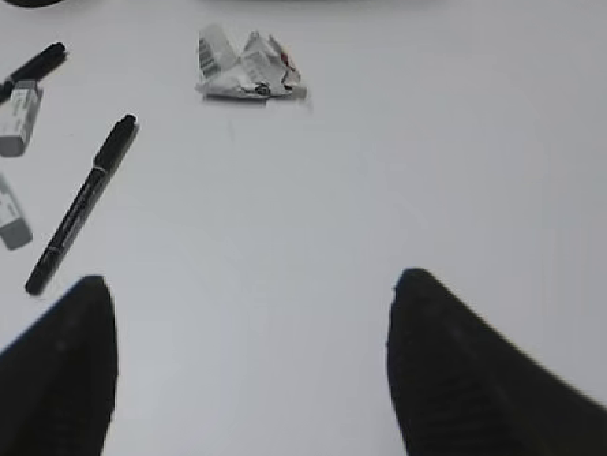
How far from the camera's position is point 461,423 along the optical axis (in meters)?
0.09

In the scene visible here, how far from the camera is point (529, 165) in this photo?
40.6cm

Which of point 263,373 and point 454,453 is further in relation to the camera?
point 263,373

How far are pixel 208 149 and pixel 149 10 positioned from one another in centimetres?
15.1

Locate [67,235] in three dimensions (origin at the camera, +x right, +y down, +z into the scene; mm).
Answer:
(-137, 4, 382)

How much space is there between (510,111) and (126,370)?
28.0cm

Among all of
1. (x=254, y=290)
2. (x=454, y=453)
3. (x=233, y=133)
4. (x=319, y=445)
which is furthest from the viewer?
(x=233, y=133)

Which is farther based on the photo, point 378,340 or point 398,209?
point 398,209

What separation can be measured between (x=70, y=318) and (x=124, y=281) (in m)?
0.28

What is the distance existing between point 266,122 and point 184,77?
73mm

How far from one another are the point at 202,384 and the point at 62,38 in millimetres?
291

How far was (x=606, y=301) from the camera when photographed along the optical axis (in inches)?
14.12

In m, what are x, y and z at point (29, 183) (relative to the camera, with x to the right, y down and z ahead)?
(-0.171, -0.027, 0.408)

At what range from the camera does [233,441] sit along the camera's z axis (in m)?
0.32

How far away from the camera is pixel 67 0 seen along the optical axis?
0.51 metres

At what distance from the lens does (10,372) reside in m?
0.08

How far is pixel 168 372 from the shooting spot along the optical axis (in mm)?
341

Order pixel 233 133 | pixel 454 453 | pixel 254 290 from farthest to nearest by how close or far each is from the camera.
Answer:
pixel 233 133 → pixel 254 290 → pixel 454 453

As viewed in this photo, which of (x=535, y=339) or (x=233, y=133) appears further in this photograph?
(x=233, y=133)

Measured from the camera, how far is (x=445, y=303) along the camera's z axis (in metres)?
0.11

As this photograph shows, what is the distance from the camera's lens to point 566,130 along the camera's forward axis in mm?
421

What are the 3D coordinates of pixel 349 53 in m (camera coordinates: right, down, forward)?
(0.032, -0.122, 0.465)

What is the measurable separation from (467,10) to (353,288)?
24.3cm
